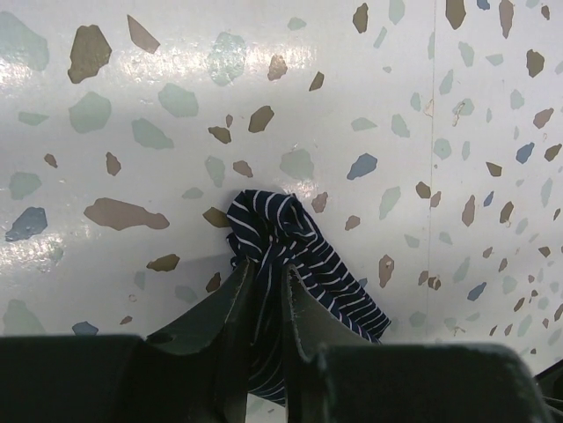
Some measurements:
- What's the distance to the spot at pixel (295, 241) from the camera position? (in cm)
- approximately 15.4 cm
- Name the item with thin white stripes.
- A dark striped cloth
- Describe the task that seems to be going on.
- Gripping or handling a piece of fabric
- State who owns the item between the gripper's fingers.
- The photo can't show who owns it.
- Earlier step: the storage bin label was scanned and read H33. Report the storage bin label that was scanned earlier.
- The storage bin label was H33.
